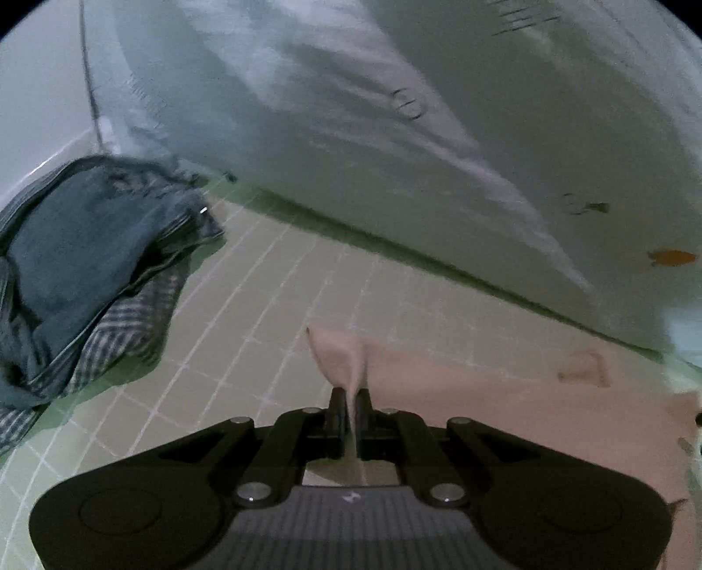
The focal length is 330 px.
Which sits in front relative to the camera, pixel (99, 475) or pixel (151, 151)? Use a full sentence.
Between pixel (99, 475) and pixel (151, 151), the lens is nearest to pixel (99, 475).
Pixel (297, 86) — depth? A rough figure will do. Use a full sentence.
The estimated depth of pixel (297, 86) from the camera is 24 cm.
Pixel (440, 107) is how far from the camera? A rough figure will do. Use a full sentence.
From the viewpoint of this photo, pixel (440, 107) is 23 cm away.
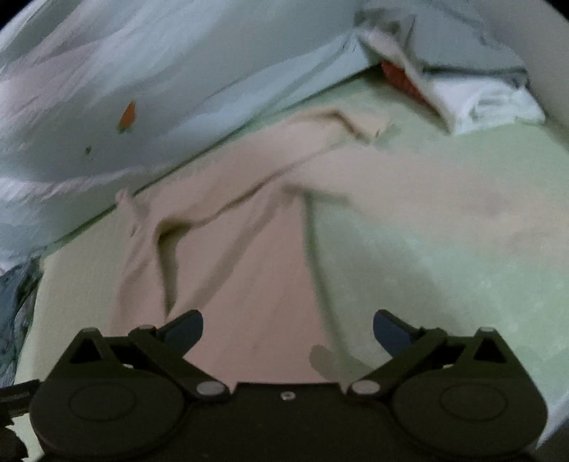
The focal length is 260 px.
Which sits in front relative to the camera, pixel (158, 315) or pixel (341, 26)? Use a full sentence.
Between pixel (158, 315) and pixel (341, 26), the lens is nearest to pixel (158, 315).
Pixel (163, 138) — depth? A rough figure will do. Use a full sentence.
The estimated depth of pixel (163, 138) from the camera is 43 cm.
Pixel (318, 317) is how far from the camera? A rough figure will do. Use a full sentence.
From the viewpoint of this photo, pixel (318, 317) is 22 cm away.
